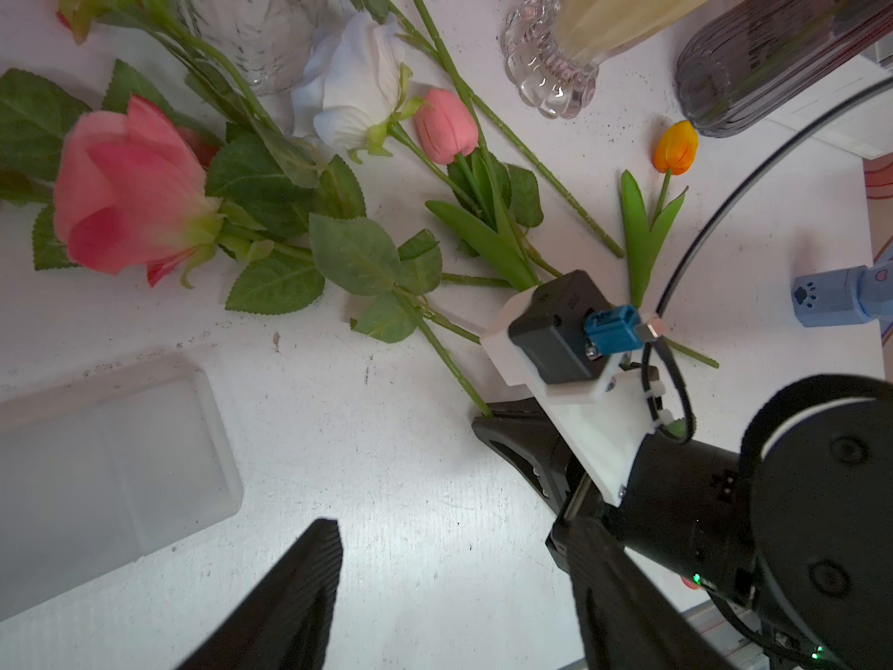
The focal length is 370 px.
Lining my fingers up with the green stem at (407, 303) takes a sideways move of 1.1 inches left.
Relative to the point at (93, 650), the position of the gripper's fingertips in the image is higher.
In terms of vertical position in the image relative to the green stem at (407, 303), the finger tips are further down.
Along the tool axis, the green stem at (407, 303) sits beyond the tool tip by 6.0 inches.
